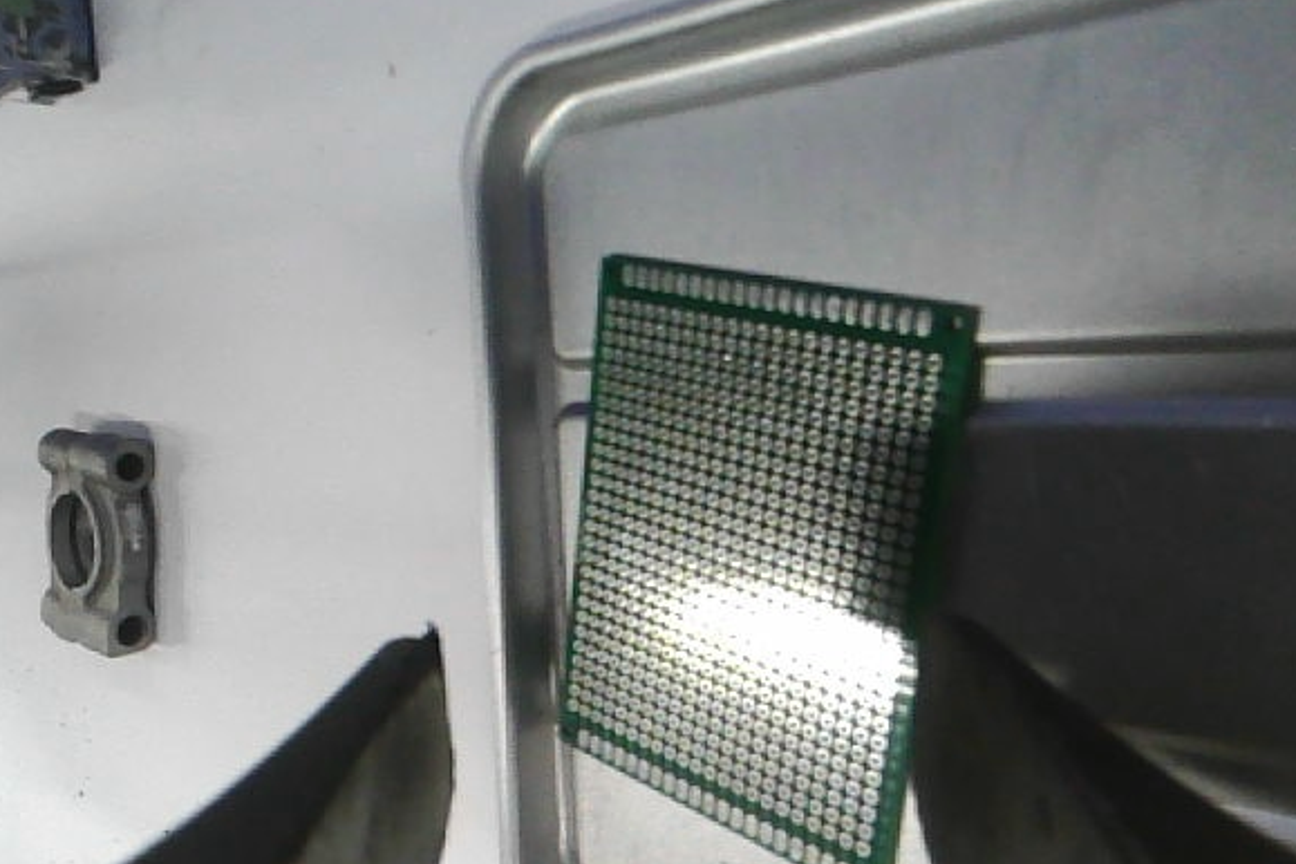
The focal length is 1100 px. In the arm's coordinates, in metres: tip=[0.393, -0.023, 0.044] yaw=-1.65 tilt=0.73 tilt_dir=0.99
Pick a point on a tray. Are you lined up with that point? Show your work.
Tray: pixel (1091, 121)
Where the gripper would land if lowered vertically: (860, 641)
Gap right in the picture: about 0.030 m
Gap up in the picture: about 0.063 m
Picture right, in the arm's axes = (cos(yaw), sin(yaw)) = (cos(-1.65), sin(-1.65)) = (-0.079, -0.997)
Picture up, in the arm's axes = (-sin(yaw), cos(yaw)) = (0.997, -0.079)
Move = gap right * picture right + gap up * picture up = 0.030 * (-0.079, -0.997) + 0.063 * (0.997, -0.079) = (0.060, -0.035) m
Target = tip + move = (0.393, -0.023) + (0.060, -0.035) = (0.453, -0.058) m
Length of the move = sqrt(0.060^2 + (-0.035)^2) = 0.069 m
Lined up (within 0.02 m)? 0.069 >= 0.02, so no
